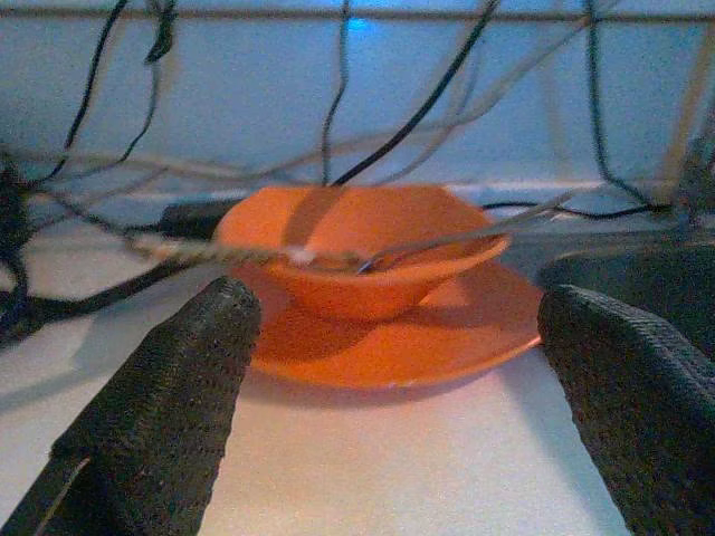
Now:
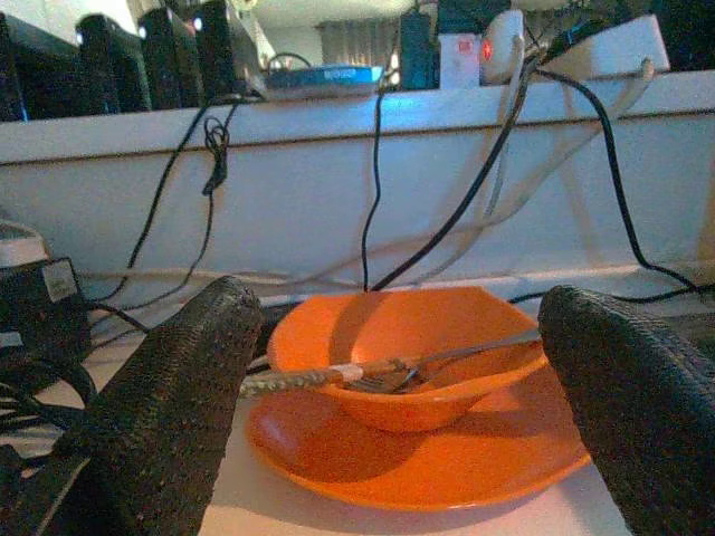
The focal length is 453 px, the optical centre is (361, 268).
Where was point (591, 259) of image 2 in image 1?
[556, 169]
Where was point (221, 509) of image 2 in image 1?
hidden
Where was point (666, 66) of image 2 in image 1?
out of view
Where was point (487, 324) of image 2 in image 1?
[446, 221]
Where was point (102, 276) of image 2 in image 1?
[38, 156]
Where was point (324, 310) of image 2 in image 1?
[279, 200]
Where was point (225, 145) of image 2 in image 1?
[171, 11]
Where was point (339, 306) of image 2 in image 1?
[295, 198]
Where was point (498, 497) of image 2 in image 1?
[439, 376]
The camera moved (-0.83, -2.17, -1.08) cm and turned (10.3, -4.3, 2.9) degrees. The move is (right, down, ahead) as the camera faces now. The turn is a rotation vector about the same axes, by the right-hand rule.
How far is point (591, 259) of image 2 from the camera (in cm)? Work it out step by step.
In image 1: (556, 169)
Lens distortion: small
Corrected for the turn = (556, 169) rotated by (-10.3, 4.3, -2.9) degrees = (589, 239)
Parallax in y = 239 - 259 = -20 px
Pixels from centre = 239 - 268 = -29 px
Depth = (focal length * move down - pixels from centre * move ahead) / parallax = (453 * (-2.17) - (-29) * (-1.08)) / (-20) = (-983.01 - 31.32) / (-20) = -1014.33 / (-20) = 50.7 cm
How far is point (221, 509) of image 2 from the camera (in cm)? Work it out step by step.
In image 1: hidden, so can't triangulate
Estimated depth ≈ 24.9 cm
